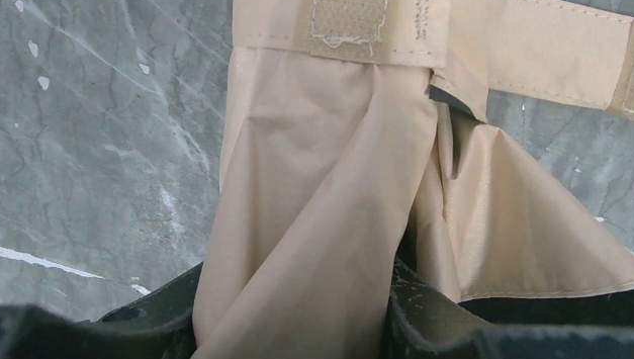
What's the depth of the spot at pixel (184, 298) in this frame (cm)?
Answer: 8.1
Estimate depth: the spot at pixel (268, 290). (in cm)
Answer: 6.9
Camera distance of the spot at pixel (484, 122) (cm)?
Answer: 10.4
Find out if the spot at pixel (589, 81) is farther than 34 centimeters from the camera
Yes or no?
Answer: no
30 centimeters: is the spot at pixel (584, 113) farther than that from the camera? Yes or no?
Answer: no
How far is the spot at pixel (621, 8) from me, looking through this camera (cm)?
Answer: 13.1
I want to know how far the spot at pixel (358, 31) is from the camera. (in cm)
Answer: 8.5
